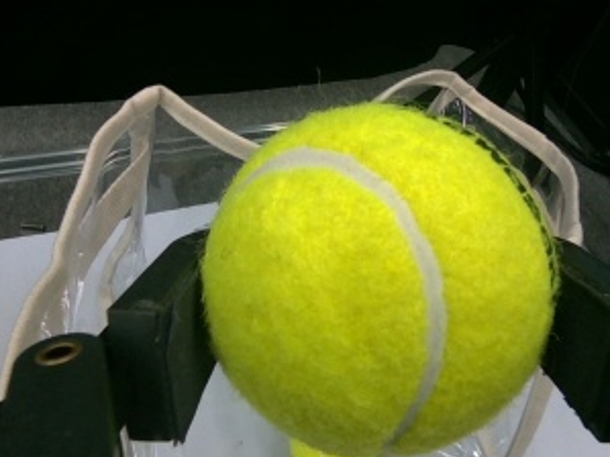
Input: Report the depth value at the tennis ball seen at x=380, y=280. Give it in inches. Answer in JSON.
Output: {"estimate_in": 2.4}
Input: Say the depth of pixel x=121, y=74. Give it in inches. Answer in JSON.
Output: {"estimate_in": 49.7}
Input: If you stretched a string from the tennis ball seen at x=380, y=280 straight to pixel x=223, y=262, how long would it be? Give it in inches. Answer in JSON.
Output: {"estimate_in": 1.1}
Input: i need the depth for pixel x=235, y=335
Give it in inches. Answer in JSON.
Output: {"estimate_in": 2.9}
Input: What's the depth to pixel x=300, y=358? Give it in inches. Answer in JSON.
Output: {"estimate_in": 2.6}
